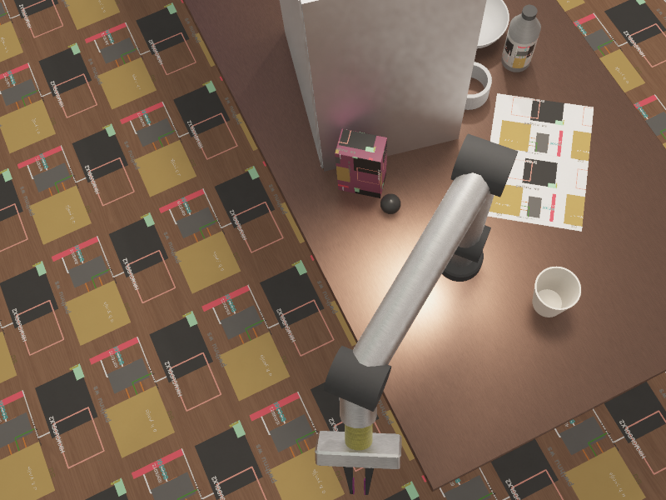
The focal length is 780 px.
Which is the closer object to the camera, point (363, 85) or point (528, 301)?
point (363, 85)

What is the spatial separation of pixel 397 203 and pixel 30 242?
1.29 metres

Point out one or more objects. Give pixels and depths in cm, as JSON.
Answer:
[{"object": "ball", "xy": [390, 203], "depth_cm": 160.4}, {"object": "bottle", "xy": [521, 40], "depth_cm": 164.3}, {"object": "cup", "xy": [555, 291], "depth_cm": 155.5}]

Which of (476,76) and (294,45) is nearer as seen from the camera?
(294,45)

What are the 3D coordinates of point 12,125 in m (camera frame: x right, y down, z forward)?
(-1.028, -0.399, 2.507)

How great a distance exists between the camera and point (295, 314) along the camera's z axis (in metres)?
2.23

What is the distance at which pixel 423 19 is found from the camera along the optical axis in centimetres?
127.6

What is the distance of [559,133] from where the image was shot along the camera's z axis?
1688 millimetres

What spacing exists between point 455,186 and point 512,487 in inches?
46.53

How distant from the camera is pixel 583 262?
1582 millimetres

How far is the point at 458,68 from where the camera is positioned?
1.44 meters

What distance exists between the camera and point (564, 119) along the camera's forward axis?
66.93 inches

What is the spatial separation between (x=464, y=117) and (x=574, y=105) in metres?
0.24

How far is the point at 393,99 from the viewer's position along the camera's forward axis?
4.862 ft

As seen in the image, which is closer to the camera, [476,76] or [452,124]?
[452,124]

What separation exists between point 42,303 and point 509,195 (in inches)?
55.27

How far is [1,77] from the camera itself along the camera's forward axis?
257.6cm

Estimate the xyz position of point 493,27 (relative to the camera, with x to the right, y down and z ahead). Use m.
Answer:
(0.365, -0.507, 1.783)
